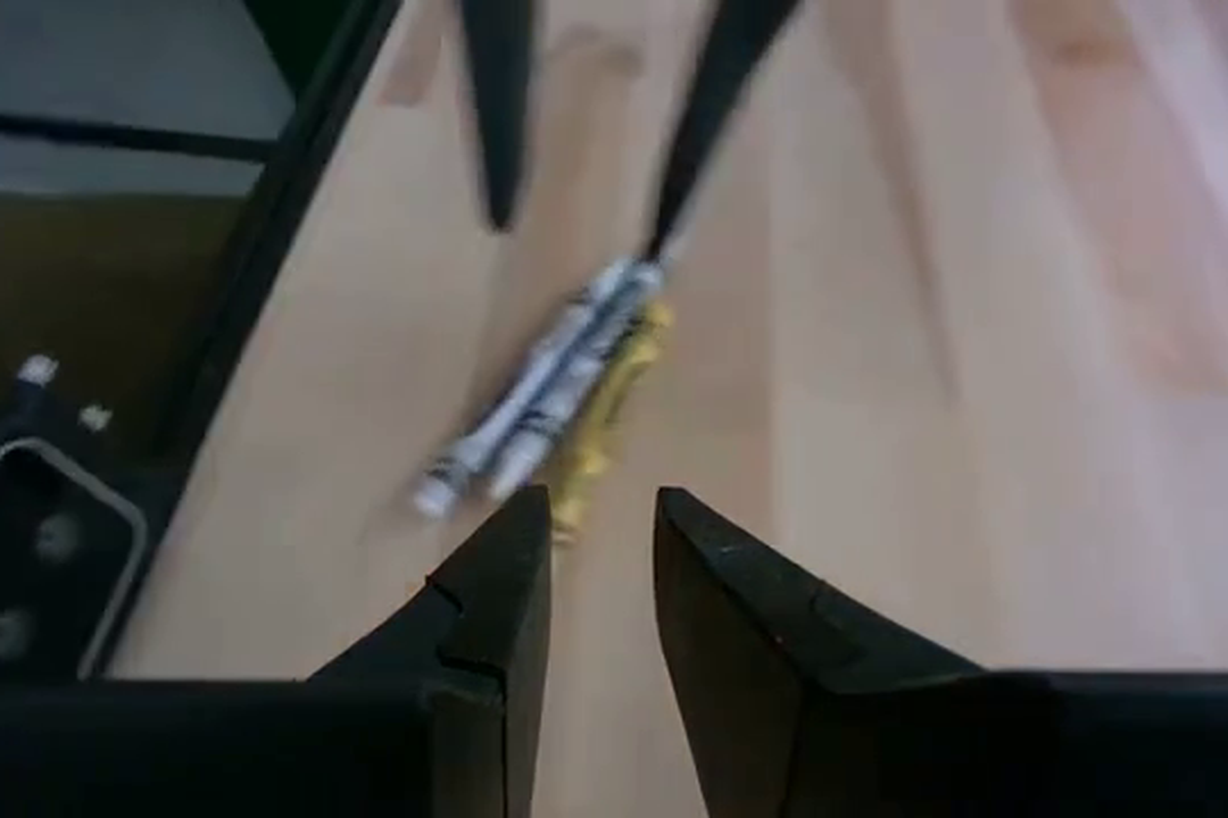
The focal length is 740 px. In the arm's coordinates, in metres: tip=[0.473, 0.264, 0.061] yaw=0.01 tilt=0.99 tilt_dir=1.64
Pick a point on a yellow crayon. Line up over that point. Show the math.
Yellow crayon: at (578, 464)
Where the gripper would land: (616, 647)
Gap right in the picture ≈ -0.007 m
Gap up in the picture ≈ 0.042 m
Picture right, in the arm's axes = (cos(yaw), sin(yaw)) = (cos(0.01), sin(0.01)) = (1.000, 0.010)
Picture up, in the arm's axes = (-sin(yaw), cos(yaw)) = (-0.010, 1.000)
Move = gap right × picture right + gap up × picture up = -0.007 × (1.000, 0.010) + 0.042 × (-0.010, 1.000) = (-0.007, 0.042) m
New position = tip + move = (0.473, 0.264) + (-0.007, 0.042) = (0.466, 0.306) m
Length of the move = √((-0.007)² + 0.042²) = 0.043 m
Already lined up (within 0.02 m)? 0.043 ≥ 0.02, so no
